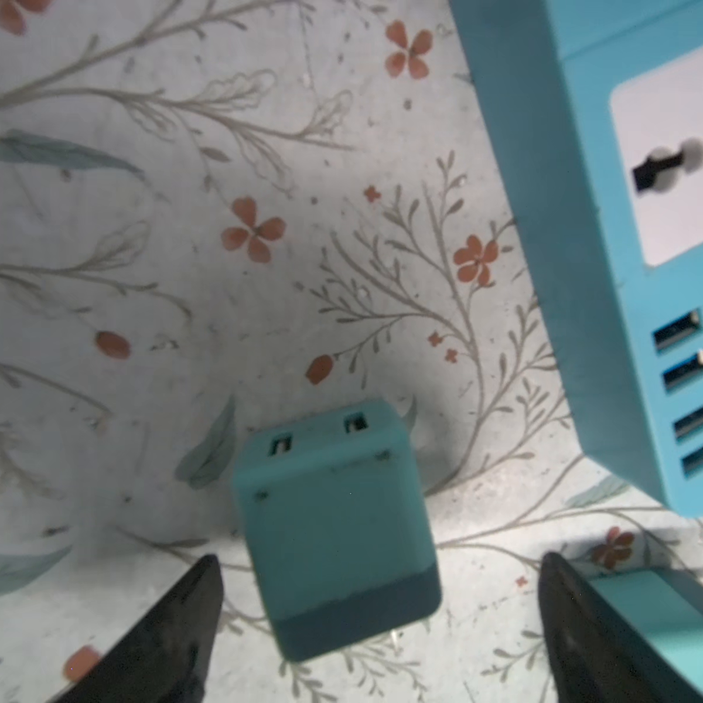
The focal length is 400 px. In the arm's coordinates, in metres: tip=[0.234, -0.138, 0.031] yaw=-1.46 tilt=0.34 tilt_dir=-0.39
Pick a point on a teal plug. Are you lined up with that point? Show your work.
Teal plug: at (333, 535)
Spot straight below the gripper: (376, 579)
Error right in the picture ~ -0.009 m
Error up in the picture ~ 0.014 m
Picture right, in the arm's axes = (cos(yaw), sin(yaw)) = (cos(-1.46), sin(-1.46)) = (0.111, -0.994)
Picture up, in the arm's axes = (-sin(yaw), cos(yaw)) = (0.994, 0.111)
Move = error right * picture right + error up * picture up = -0.009 * (0.111, -0.994) + 0.014 * (0.994, 0.111) = (0.013, 0.010) m
Goal = tip + move = (0.234, -0.138) + (0.013, 0.010) = (0.247, -0.128) m
Distance to move = sqrt(0.013**2 + 0.010**2) = 0.016 m
Lined up (within 0.02 m)? 0.016 < 0.02, so yes
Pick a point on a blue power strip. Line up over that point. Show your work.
Blue power strip: at (669, 243)
Spot straight below the gripper: (376, 579)
Error right in the picture ~ 0.061 m
Error up in the picture ~ 0.073 m
Picture right, in the arm's axes = (cos(yaw), sin(yaw)) = (cos(-1.46), sin(-1.46)) = (0.111, -0.994)
Picture up, in the arm's axes = (-sin(yaw), cos(yaw)) = (0.994, 0.111)
Move = error right * picture right + error up * picture up = 0.061 * (0.111, -0.994) + 0.073 * (0.994, 0.111) = (0.079, -0.053) m
Goal = tip + move = (0.234, -0.138) + (0.079, -0.053) = (0.313, -0.191) m
Distance to move = sqrt(0.079**2 + (-0.053)**2) = 0.095 m
Already lined up (within 0.02 m)? 0.095 >= 0.02, so no
